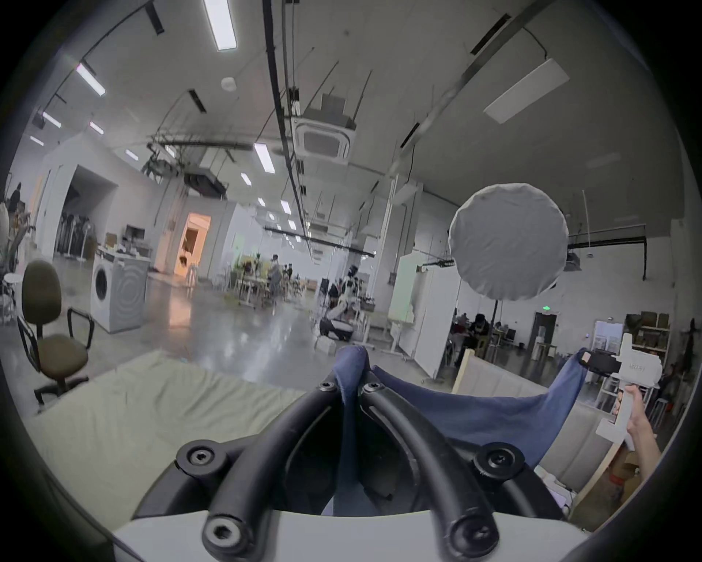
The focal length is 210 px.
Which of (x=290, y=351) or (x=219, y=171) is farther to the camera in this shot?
(x=219, y=171)

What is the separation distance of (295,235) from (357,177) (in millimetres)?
3059

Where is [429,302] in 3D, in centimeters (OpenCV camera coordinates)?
(140.3, 37.4, 354.3)

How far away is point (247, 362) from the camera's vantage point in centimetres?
212.5

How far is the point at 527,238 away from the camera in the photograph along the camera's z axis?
937 mm

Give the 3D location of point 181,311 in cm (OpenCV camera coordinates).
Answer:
(-305.3, 54.0, 290.5)

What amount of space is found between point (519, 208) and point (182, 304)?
5.07 meters

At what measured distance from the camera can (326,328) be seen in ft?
13.28

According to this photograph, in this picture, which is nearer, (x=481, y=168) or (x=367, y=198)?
(x=481, y=168)

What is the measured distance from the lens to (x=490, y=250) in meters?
1.13

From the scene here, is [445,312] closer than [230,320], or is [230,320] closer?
[445,312]

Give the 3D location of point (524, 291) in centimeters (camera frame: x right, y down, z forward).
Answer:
(118.0, 6.5, 109.5)

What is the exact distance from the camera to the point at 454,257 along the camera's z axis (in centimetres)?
131.7

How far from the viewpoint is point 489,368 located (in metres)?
1.01

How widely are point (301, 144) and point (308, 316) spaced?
432.5 cm

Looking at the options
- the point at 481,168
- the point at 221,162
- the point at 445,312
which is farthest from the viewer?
the point at 221,162

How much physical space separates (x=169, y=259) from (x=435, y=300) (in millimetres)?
8028

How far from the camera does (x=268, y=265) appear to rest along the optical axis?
21.069 feet

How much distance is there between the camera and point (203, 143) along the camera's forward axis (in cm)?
357.6

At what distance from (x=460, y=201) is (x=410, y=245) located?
283.3 cm

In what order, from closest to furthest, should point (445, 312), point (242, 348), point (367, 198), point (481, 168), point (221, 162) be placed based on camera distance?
point (242, 348) < point (445, 312) < point (481, 168) < point (221, 162) < point (367, 198)

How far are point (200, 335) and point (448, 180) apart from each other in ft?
23.82

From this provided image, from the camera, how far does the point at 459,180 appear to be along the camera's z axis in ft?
17.83
